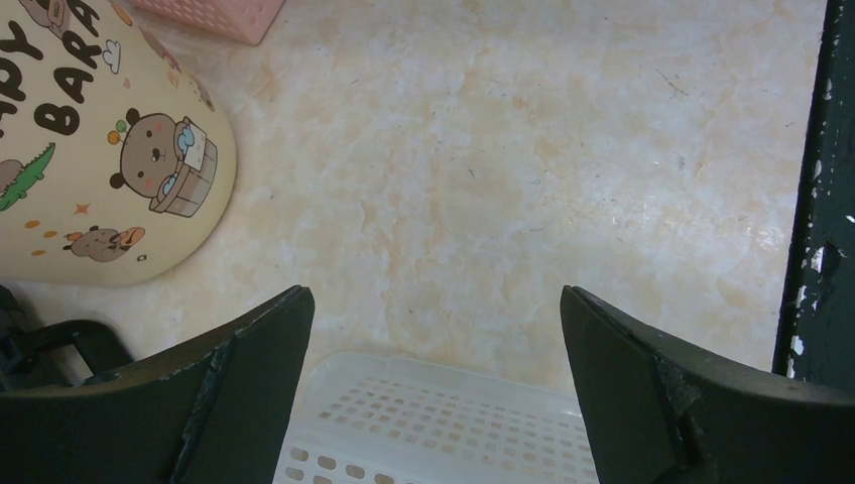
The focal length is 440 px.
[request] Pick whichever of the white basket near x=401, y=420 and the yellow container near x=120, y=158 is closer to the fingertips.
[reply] The white basket.
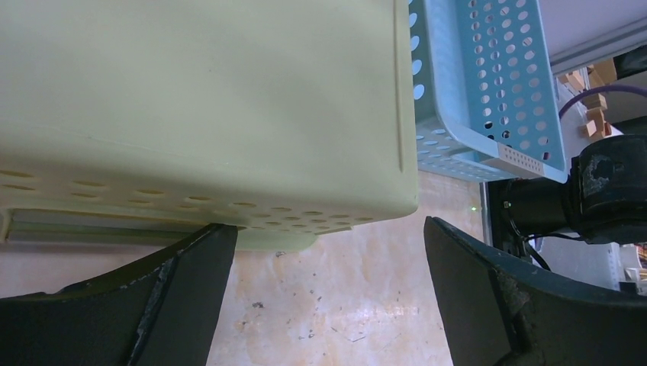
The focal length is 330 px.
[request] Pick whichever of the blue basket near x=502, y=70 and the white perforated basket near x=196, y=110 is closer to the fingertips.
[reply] The white perforated basket.
